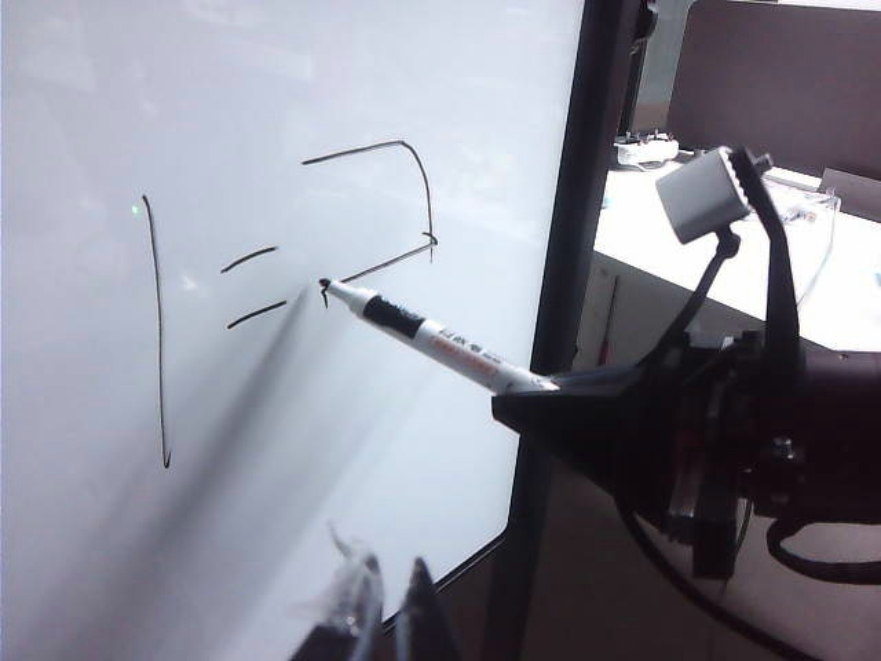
Prompt: A list of the two items meant to run from right to left was accidentally written left to right. Which item heads that mistaken list, the marker pen @ (410, 329) or the black post @ (603, 33)?
Response: the marker pen

Prompt: An instruction says 'move ___ from the marker pen @ (410, 329) to reach the black post @ (603, 33)' in the camera's view. Which word would make it wrong, right or left?
Response: left

Prompt: Of right or left, which half of the picture lacks the part of the whiteboard @ (307, 423)?
Response: right

